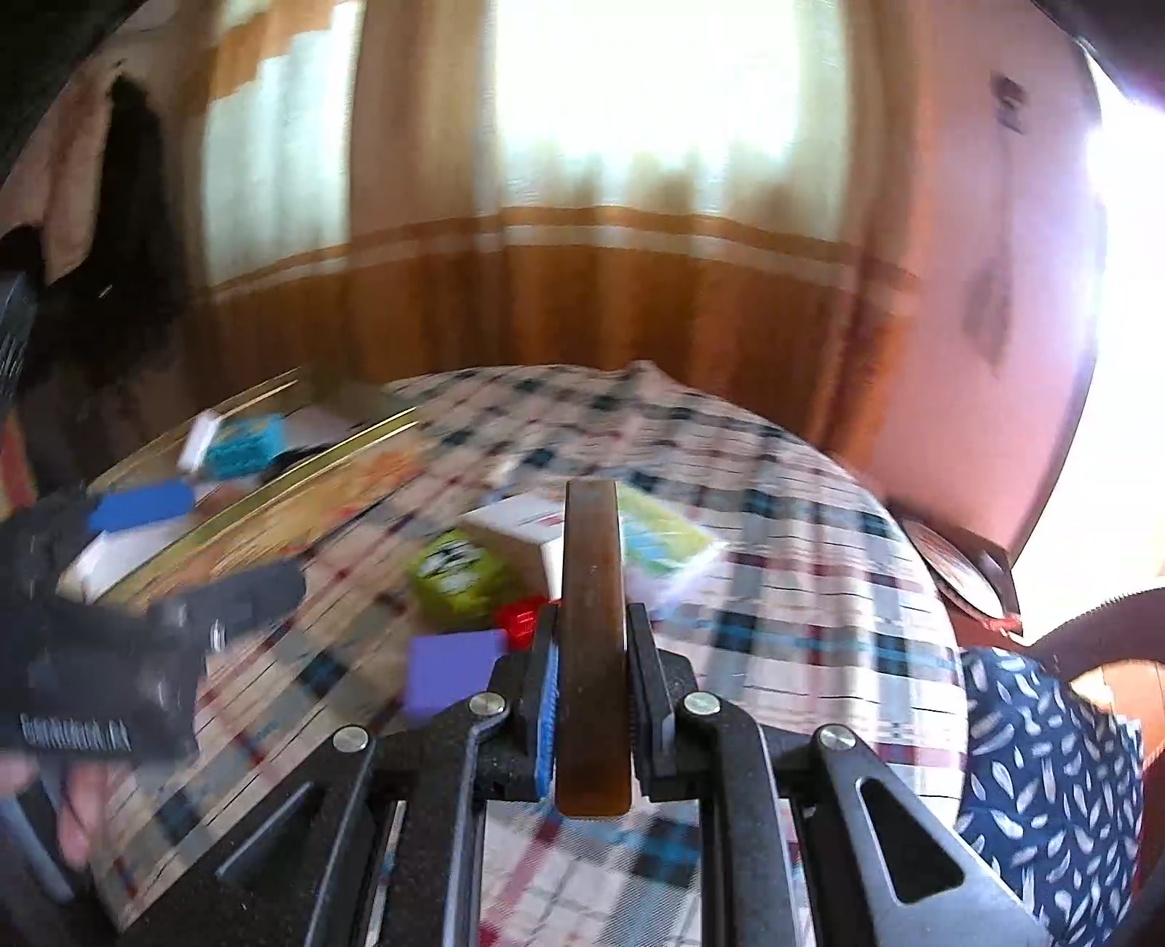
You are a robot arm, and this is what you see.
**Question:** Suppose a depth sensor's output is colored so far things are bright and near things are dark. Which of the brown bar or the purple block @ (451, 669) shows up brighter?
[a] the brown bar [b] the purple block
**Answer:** b

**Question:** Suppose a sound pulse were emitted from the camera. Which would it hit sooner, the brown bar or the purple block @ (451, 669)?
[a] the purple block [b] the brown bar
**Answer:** b

